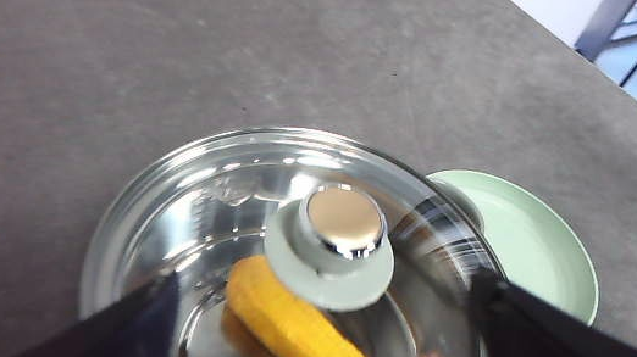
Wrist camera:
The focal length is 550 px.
How far sideways must you move the gripper to be aligned with the spot at (306, 341)?
Answer:
left by 1.2 centimeters
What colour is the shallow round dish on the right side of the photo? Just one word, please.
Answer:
Green
From the wrist camera view, how far is the knob at (332, 247) from the fingertips?
Answer:
approx. 12.8 centimeters
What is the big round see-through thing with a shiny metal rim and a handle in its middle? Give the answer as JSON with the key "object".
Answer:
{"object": "lid"}
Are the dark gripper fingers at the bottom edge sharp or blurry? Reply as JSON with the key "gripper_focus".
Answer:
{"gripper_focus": "blurry"}
